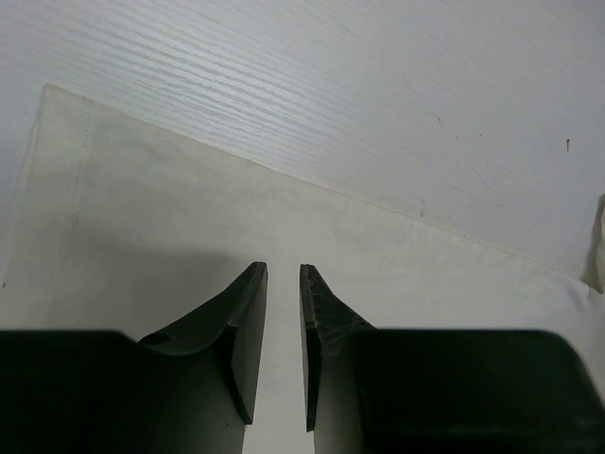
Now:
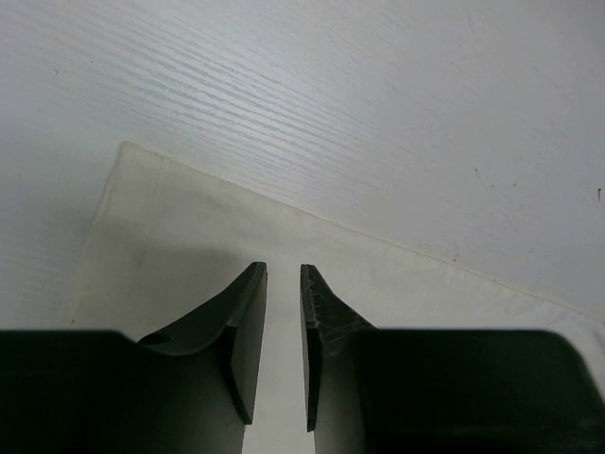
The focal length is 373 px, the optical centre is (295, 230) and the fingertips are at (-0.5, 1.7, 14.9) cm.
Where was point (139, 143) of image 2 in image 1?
[63, 86]
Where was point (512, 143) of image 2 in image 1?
[477, 91]
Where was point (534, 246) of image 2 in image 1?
[504, 199]
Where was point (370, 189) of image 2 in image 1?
[326, 139]
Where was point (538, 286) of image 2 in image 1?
[509, 241]
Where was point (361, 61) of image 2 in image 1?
out of view
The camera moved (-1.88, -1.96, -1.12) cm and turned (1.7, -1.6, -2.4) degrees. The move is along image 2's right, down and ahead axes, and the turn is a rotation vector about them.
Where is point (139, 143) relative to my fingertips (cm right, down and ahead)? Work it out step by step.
Same point in image 1: (63, 86)
Lens distortion: small
Without the rotation = (63, 86) rotated by (-1.7, 1.6, 2.4) degrees = (85, 92)
Parallax in x = 85 - 139 = -54 px
Pixels from centre = 85 - 295 = -210 px
Depth = (focal length · move right - pixels from centre · move ahead) / parallax = (373 · (-1.88) - (-210) · (-1.12)) / (-54) = (-701.24 - 235.2) / (-54) = -936.44 / (-54) = 17.3 cm
Right of the camera = (x - centre x) · depth / focal length = (139 - 295) · 17.3 / 373 = -7.2 cm
Down from the camera = (y - centre y) · depth / focal length = (143 - 230) · 17.3 / 373 = -4.0 cm
From the fingertips = (right, down, depth) - fingertips = (-7.2, -4.0, 17.3) - (-0.5, 1.7, 14.9) = (-6.7, -5.7, 2.4) cm
Between the fingers? no
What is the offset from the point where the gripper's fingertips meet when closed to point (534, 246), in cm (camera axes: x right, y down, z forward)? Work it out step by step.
Same point in image 1: (504, 199)
Lens distortion: small
Without the rotation = (504, 199) rotated by (-1.7, 1.6, 2.4) degrees = (518, 219)
Parallax in y = 219 - 246 = -27 px
Pixels from centre = 219 - 230 = -11 px
Depth = (focal length · move down - pixels from centre · move ahead) / parallax = (373 · (-1.96) - (-11) · (-1.12)) / (-27) = (-731.08 - 12.32) / (-27) = -743.4 / (-27) = 27.5 cm
Right of the camera ≈ 17.9 cm
Down from the camera ≈ 1.2 cm
From the fingertips = (right, down, depth) - fingertips = (17.9, 1.2, 27.5) - (-0.5, 1.7, 14.9) = (18.4, -0.5, 12.6) cm
Between the fingers? no
